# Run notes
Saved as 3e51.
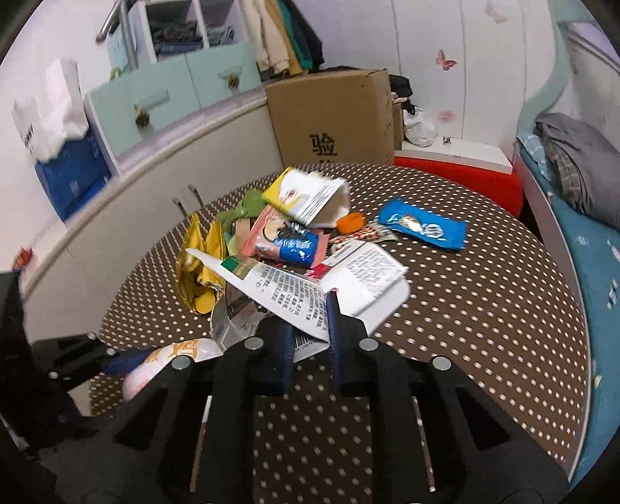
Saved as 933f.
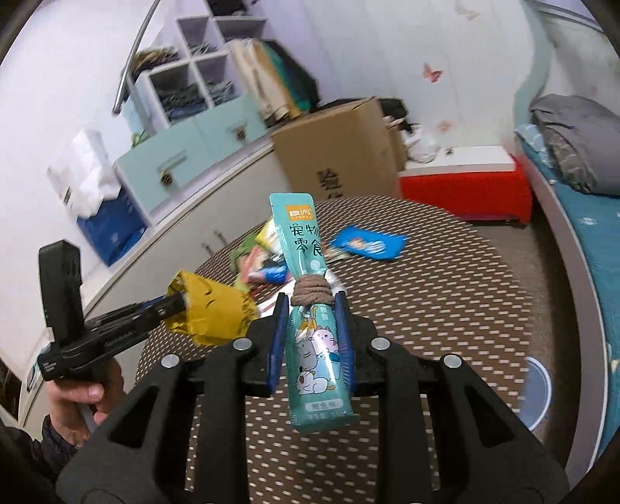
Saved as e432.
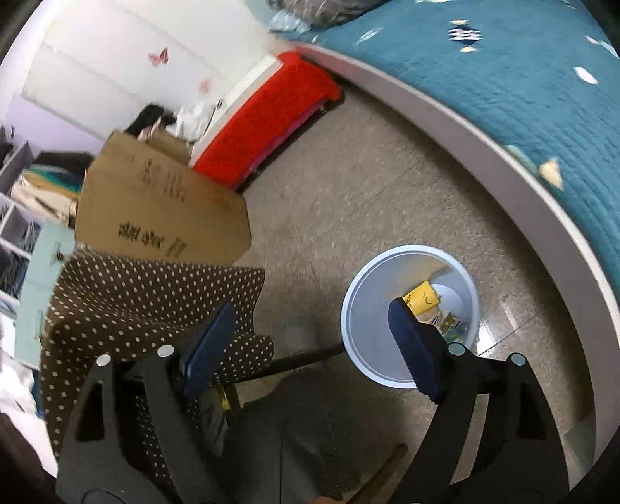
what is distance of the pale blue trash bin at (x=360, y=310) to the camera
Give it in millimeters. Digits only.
467
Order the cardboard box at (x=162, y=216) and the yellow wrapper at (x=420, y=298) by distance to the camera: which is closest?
yellow wrapper
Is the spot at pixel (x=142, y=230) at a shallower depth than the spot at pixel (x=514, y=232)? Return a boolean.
false
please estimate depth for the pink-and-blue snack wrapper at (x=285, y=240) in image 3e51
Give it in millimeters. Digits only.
236
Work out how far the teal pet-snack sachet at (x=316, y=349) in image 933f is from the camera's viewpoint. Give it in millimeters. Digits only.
93
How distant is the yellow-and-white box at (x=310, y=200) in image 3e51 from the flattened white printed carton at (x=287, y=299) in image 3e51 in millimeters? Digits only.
161
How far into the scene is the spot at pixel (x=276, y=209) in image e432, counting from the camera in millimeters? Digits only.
1099
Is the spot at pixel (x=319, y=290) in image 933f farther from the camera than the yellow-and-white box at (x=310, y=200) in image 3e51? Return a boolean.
false
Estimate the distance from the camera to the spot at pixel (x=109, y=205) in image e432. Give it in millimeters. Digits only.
680
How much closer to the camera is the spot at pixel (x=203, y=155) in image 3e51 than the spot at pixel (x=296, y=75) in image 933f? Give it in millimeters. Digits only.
424
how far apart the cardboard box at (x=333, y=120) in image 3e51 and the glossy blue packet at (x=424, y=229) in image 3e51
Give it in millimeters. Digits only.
716
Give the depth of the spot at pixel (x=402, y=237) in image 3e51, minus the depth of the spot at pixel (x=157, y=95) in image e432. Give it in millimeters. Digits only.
-731
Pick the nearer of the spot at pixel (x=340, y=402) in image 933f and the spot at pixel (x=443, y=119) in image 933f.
spot at pixel (x=340, y=402) in image 933f
